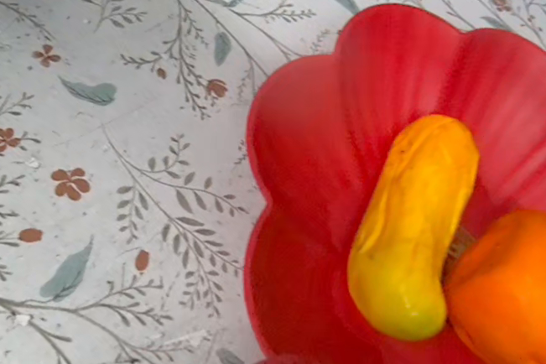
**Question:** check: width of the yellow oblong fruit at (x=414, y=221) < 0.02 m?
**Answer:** Nope.

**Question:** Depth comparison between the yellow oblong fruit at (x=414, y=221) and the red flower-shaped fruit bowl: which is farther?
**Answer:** The red flower-shaped fruit bowl.

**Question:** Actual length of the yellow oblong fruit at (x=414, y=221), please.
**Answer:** Around 0.111 m.

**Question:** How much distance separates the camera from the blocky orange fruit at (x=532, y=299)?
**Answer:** Around 0.244 m.

